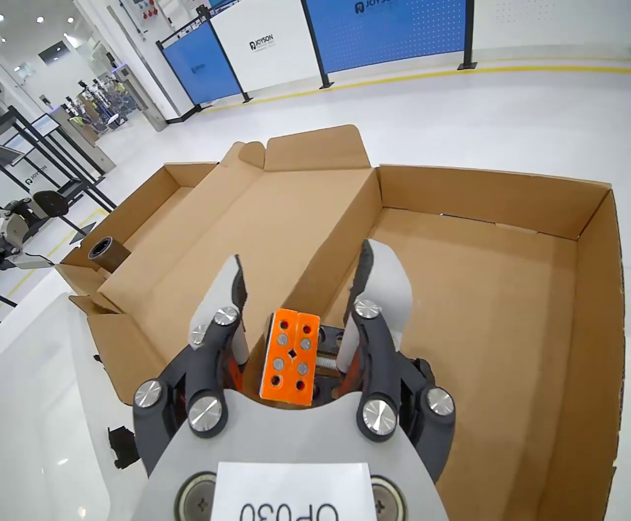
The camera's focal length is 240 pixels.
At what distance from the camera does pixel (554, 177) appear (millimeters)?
roughly 194 millimeters
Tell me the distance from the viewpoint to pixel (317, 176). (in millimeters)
roughly 321 millimeters
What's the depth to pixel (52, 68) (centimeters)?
roughly 360.3 centimeters
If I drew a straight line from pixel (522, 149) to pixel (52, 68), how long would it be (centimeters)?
roughly 637.7 centimeters
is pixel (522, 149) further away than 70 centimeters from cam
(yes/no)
yes
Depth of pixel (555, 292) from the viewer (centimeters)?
roughly 19.6 centimeters
